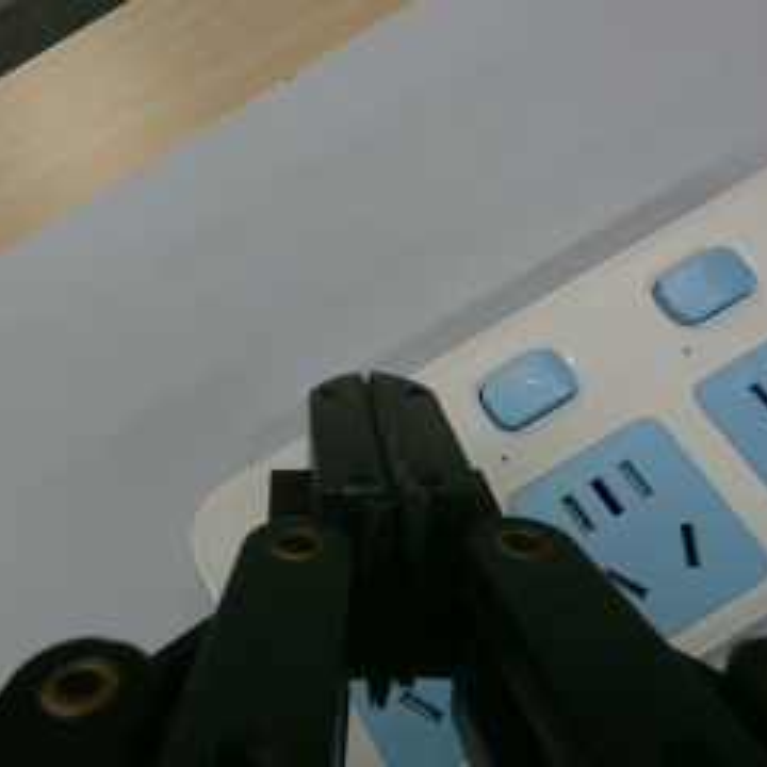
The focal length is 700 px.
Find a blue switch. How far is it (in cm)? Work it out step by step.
Location: (707, 282)
Endpoints: (662, 309), (742, 262)
Size in the image = √((742 - 662)² + (309 - 262)²) = 93 px
Actual size ≈ 1.9 cm
Depth = focal length · actual size / size in the image = 700 · 1.9 / 93 = 14.3 cm
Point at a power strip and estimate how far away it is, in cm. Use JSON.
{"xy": [717, 407], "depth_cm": 13.0}
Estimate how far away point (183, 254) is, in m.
0.201
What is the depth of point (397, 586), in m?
0.081
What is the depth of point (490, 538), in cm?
7.3
